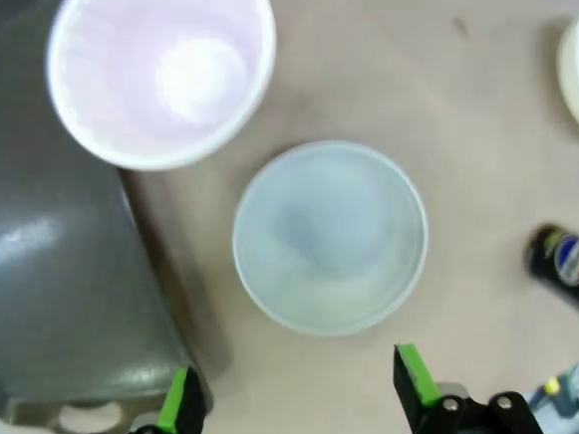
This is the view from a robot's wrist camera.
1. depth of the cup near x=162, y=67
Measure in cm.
21.4 centimetres
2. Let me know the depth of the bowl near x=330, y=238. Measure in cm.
26.2 centimetres
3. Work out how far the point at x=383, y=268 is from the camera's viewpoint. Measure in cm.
26.6 centimetres
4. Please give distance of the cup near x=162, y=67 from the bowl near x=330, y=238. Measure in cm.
16.7 centimetres
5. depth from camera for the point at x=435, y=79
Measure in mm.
243 millimetres
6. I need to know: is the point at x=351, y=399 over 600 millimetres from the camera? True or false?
false
